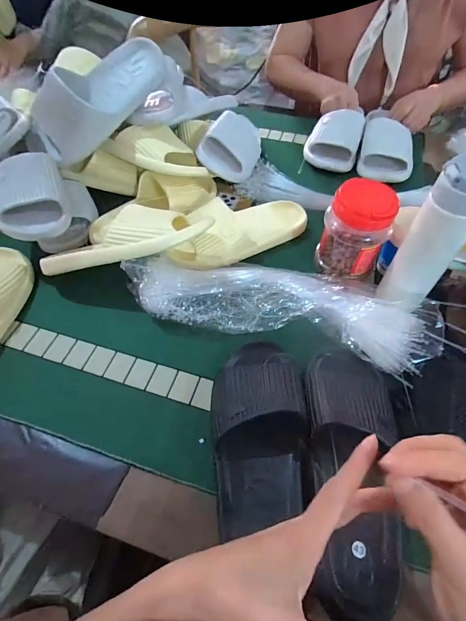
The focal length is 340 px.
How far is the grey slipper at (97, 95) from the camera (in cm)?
55.0
